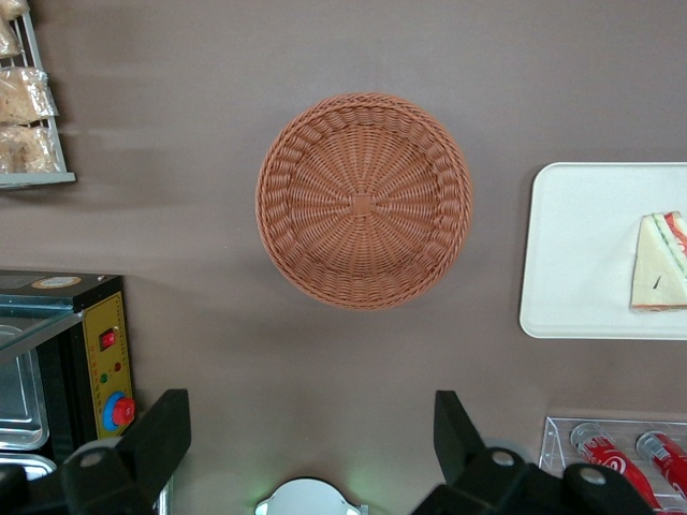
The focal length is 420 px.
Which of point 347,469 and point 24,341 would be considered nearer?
point 24,341

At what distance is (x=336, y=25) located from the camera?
0.562 m

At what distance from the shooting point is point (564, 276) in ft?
2.056

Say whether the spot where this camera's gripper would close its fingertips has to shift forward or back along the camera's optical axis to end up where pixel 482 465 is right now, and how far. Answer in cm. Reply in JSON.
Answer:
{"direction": "back", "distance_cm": 6.2}

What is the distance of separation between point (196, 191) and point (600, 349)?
2.209 ft

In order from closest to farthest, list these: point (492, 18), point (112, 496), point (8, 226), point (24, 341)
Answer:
point (112, 496) < point (24, 341) < point (492, 18) < point (8, 226)

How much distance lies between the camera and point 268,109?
59.3 centimetres

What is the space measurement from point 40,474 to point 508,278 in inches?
29.91

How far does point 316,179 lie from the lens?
0.600m

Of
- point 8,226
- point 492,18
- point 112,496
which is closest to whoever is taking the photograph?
point 112,496

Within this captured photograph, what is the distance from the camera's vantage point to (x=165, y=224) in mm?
641

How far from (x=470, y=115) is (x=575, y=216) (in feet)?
0.701

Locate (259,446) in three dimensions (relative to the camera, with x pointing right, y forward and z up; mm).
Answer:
(-153, 727, -322)

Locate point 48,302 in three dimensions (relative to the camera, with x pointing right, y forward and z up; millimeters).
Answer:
(-394, 547, -52)

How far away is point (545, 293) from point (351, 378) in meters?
0.334

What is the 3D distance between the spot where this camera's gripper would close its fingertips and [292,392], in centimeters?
56.5

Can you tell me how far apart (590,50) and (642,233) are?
0.268 meters

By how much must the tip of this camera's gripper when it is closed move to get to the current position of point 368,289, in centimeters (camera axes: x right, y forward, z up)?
(4.5, 45.2, 1.4)

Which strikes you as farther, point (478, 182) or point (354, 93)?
point (478, 182)

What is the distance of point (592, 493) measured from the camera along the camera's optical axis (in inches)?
3.54

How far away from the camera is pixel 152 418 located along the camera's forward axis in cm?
12.5

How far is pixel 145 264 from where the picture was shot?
0.658 m

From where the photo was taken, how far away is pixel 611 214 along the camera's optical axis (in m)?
0.602

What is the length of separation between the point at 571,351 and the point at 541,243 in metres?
0.187

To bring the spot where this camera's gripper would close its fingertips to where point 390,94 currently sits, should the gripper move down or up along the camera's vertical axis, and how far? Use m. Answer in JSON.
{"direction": "up", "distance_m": 0.265}

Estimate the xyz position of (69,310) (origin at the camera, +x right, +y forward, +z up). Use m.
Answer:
(-0.366, 0.547, -0.063)

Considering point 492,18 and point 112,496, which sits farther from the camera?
point 492,18
